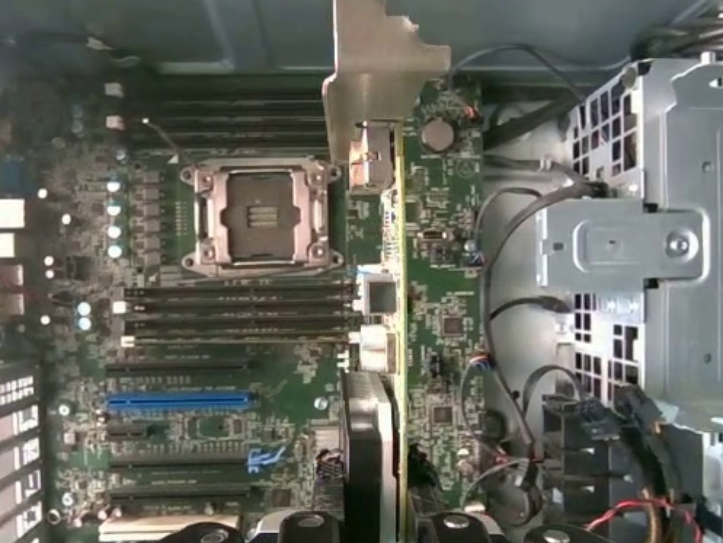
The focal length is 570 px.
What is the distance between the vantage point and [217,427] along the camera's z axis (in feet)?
1.190

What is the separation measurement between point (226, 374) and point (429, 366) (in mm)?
131

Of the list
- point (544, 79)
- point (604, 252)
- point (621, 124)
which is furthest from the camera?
point (544, 79)

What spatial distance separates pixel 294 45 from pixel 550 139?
0.184m

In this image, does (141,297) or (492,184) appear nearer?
(141,297)

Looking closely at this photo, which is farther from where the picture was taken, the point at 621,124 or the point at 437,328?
the point at 437,328

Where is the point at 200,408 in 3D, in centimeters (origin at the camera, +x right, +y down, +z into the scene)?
(-10.4, 8.8, 36.2)

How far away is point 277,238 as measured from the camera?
366mm

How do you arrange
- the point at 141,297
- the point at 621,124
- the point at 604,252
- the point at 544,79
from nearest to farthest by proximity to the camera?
the point at 604,252 < the point at 621,124 < the point at 141,297 < the point at 544,79

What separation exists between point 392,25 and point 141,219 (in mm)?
279

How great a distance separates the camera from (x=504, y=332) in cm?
38.5

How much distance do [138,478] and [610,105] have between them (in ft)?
1.210

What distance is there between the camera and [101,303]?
1.182 feet

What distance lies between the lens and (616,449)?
0.977 ft

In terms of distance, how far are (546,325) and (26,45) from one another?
35.7cm

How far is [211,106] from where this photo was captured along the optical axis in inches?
14.52

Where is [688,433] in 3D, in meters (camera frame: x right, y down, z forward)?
(0.169, 0.083, 0.293)

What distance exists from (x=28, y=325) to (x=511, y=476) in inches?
12.76

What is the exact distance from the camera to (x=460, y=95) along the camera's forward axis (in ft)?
1.245

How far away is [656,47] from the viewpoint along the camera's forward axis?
0.326 meters

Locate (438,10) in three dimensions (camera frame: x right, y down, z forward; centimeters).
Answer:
(3.9, -13.2, 29.9)

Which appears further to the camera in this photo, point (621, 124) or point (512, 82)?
point (512, 82)

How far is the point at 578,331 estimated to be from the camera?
0.379m
